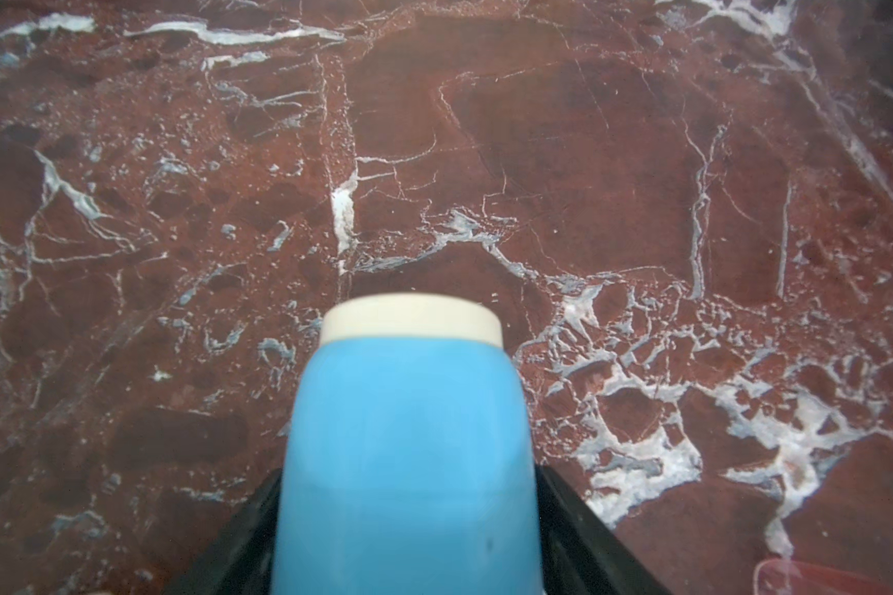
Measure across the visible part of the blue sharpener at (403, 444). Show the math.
Physical span ≈ 5.1 cm
Edges: (287, 444), (531, 444)
Span in the image = 531 − 287 = 244 px
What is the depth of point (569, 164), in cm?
18.7
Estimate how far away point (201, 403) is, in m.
0.144
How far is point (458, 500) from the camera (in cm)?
6.2
